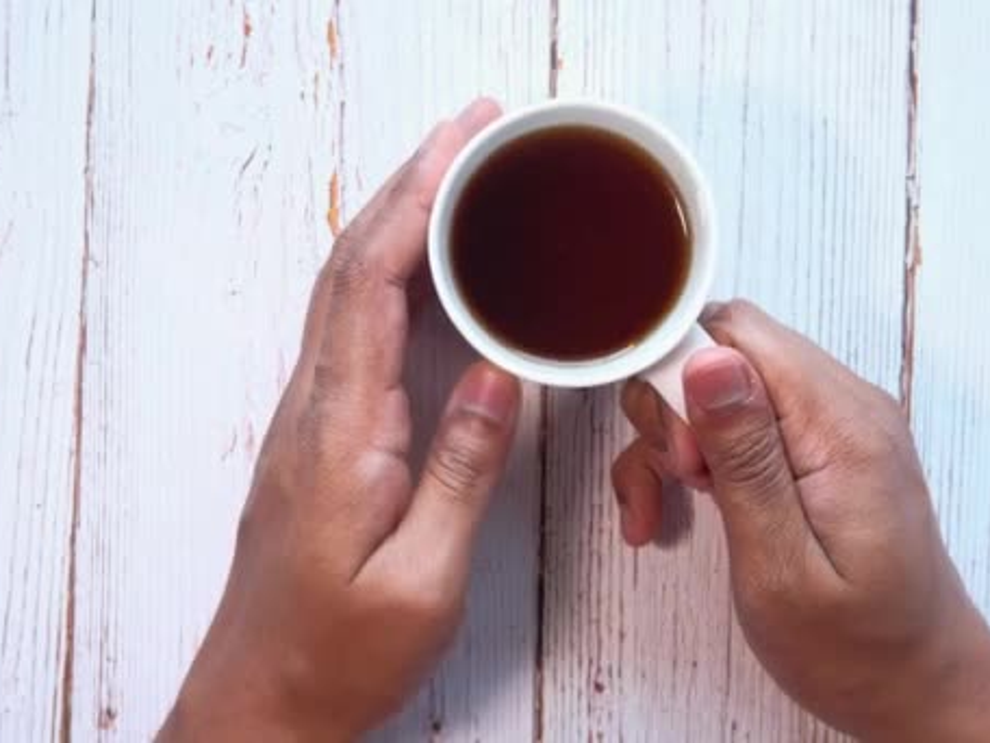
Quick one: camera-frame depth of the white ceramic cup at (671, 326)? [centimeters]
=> roughly 47.0 cm
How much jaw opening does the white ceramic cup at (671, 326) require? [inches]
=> roughly 3.1 in
